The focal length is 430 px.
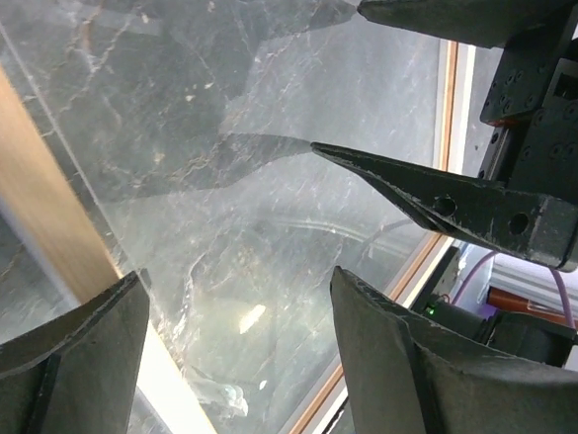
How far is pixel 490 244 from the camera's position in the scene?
0.536 ft

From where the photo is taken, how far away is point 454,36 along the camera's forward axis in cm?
22.6

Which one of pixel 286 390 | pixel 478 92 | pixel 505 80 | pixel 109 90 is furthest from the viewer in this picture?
pixel 478 92

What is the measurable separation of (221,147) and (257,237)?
2.34 inches

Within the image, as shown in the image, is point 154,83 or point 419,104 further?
point 419,104

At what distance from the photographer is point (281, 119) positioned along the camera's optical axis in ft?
0.697

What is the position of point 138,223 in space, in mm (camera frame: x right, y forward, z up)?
(-59, 161, -3)

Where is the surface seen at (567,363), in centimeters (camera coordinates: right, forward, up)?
(25.2, 41.1, -13.4)

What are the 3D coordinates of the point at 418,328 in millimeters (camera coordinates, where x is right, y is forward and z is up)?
(28, 95, -24)

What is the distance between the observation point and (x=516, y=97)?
208mm

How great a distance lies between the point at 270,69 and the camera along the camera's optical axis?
19.6 centimetres

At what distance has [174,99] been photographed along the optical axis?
0.518 ft

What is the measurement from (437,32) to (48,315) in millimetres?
221

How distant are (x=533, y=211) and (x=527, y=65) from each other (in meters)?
0.095

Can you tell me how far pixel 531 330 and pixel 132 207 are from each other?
42.0 centimetres

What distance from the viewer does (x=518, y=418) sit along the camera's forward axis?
0.173ft

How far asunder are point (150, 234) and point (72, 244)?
44 millimetres

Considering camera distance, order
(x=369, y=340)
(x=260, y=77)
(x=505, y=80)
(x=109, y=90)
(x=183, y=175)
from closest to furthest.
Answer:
1. (x=369, y=340)
2. (x=109, y=90)
3. (x=183, y=175)
4. (x=260, y=77)
5. (x=505, y=80)

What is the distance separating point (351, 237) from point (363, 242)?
0.024m

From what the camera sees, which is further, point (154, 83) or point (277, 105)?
point (277, 105)

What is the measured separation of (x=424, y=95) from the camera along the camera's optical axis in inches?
13.59

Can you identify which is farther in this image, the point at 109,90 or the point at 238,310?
the point at 238,310

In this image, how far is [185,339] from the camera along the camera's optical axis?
0.667ft
